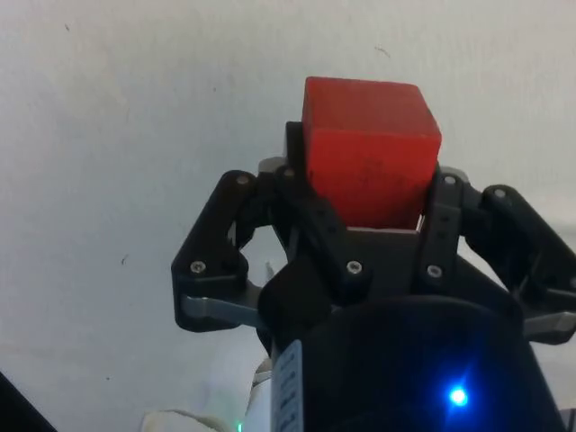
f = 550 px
Prompt: I need the depth offset of the surface at 249,343 relative to the surface at 3,275, please. In mm, please. Digits only.
Response: 91

Prompt: depth check: the surface at 229,104 beyond the surface at 530,187? Answer yes or no.
Response: No.

Prompt: please estimate depth for the surface at 508,69
In mm, please. Digits only.
Response: 486

Prompt: How far does the surface at 472,130 lie from the point of view of this shot, in mm? Digits only.
Response: 523

Prompt: Depth to the surface at 74,394, please. In mm, please. Digits only.
Response: 733

